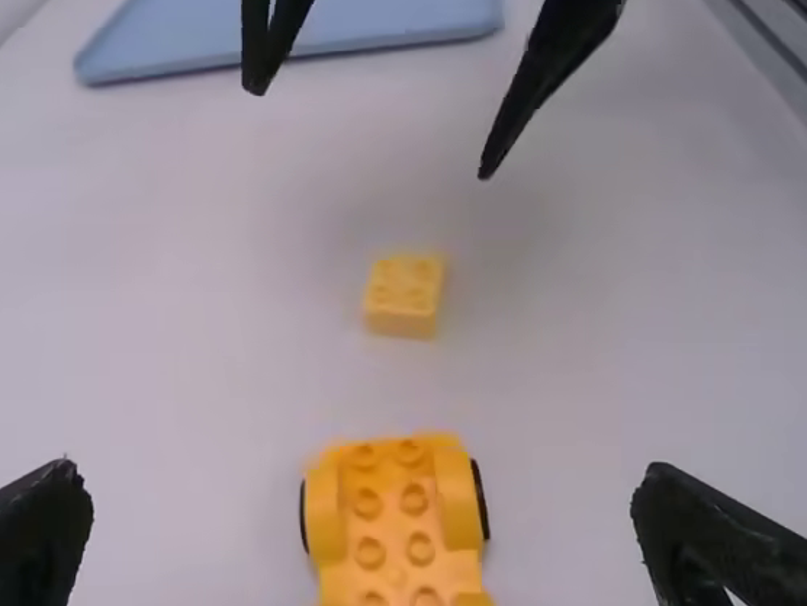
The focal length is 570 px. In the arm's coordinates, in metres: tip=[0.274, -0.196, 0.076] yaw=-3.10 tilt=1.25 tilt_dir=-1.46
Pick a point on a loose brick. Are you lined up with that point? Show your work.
Loose brick: pixel (405, 297)
Where the gripper would land if it went straight down: below the picture
Error right in the picture ≈ 0.002 m
Error up in the picture ≈ 0.130 m
Picture right, in the arm's axes = (cos(yaw), sin(yaw)) = (cos(-3.10), sin(-3.10)) = (-0.999, -0.042)
Picture up, in the arm's axes = (-sin(yaw), cos(yaw)) = (0.042, -0.999)
Move = error right × picture right + error up × picture up = 0.002 × (-0.999, -0.042) + 0.130 × (0.042, -0.999) = (0.003, -0.130) m
Goal = tip + move = (0.274, -0.196) + (0.003, -0.130) = (0.277, -0.326) m
Distance to move = √(0.003² + (-0.130)²) = 0.130 m
Lined up (within 0.02 m)? 0.130 ≥ 0.02, so no
